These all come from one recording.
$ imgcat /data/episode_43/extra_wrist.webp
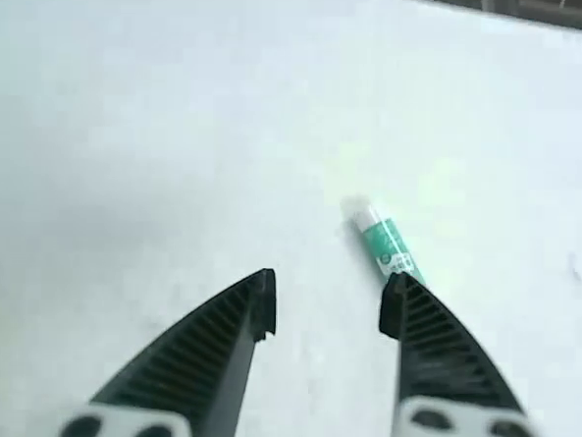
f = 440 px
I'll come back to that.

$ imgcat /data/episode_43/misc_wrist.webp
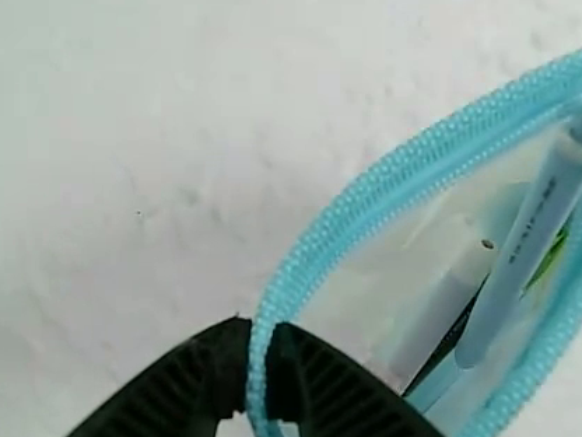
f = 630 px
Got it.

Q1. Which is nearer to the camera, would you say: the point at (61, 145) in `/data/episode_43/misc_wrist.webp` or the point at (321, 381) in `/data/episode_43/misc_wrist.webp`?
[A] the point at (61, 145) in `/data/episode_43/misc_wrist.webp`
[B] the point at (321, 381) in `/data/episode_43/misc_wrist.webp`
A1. [B]

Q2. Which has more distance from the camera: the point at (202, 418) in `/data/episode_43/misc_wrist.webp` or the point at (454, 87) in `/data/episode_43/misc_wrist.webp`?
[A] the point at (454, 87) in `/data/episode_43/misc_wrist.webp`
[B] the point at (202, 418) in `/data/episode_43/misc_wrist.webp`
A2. [A]

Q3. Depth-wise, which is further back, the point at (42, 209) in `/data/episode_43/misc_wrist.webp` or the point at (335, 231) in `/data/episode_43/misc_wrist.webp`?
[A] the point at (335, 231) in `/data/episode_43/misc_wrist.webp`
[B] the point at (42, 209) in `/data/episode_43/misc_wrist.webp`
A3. [B]

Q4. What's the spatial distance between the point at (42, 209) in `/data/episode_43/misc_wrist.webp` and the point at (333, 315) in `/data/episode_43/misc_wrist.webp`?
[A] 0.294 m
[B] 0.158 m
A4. [B]

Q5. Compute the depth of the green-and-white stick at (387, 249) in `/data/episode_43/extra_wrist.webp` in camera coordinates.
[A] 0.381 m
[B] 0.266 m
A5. [B]

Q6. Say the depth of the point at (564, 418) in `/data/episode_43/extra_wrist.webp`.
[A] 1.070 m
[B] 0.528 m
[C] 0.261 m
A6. [C]

